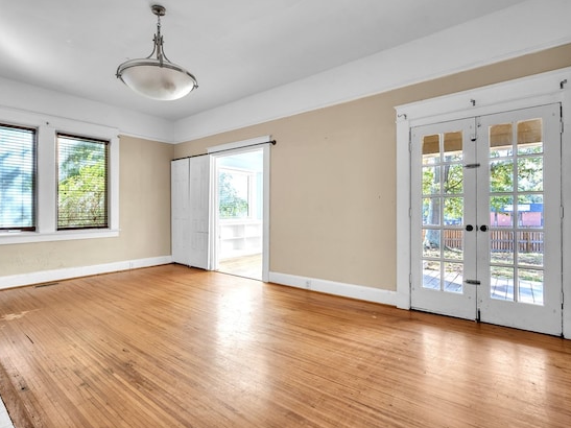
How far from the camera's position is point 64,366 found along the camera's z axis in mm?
2279

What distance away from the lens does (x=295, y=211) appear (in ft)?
15.5

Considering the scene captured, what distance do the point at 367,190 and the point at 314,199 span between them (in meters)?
0.83

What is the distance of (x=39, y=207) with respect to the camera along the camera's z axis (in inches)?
188

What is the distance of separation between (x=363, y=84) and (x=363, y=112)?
37cm

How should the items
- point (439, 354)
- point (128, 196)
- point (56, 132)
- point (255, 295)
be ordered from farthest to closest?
point (128, 196), point (56, 132), point (255, 295), point (439, 354)

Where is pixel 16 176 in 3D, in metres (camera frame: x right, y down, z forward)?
(-4.22, -0.58, 4.59)

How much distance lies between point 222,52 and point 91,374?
371cm

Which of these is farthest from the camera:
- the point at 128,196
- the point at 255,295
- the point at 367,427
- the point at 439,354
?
the point at 128,196

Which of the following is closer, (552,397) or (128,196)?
(552,397)

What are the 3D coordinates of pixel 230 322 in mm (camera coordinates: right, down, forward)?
(-601, 1166, 3255)

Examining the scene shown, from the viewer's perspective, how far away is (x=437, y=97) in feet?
11.5

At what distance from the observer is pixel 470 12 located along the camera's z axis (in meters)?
3.15

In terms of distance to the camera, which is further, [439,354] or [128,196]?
[128,196]

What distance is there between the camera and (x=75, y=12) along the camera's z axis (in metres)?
2.97

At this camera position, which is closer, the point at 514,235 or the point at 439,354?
the point at 439,354

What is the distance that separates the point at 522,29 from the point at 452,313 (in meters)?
2.96

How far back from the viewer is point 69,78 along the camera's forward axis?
447 centimetres

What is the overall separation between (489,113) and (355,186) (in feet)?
5.29

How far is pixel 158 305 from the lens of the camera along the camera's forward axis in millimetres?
3790

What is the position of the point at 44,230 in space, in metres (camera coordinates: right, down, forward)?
(-3.96, 0.27, 4.83)

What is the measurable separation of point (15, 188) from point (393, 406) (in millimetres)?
5800

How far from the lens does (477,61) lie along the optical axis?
129 inches
